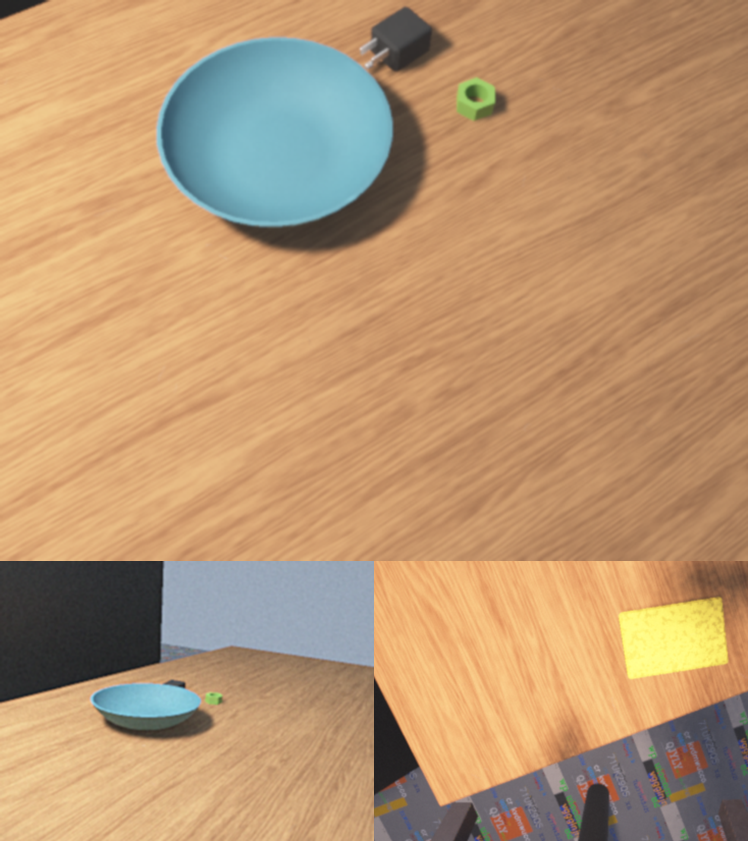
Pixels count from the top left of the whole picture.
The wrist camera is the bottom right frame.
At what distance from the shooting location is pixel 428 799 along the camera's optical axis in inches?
50.31

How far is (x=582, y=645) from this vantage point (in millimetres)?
264

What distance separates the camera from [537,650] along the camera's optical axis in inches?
10.75

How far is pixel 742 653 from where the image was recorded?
0.776 feet

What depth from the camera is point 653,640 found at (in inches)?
8.91

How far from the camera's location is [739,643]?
0.235m

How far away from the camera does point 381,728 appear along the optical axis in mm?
684

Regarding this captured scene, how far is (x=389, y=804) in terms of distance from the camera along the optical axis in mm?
1312

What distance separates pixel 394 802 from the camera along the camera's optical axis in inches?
51.45

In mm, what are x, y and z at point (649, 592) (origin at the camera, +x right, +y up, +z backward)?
(81, 100, -243)

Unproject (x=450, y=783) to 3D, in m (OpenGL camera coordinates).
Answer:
(-0.104, -0.079, -0.317)

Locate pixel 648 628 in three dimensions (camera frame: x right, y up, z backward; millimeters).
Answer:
(74, 61, -225)
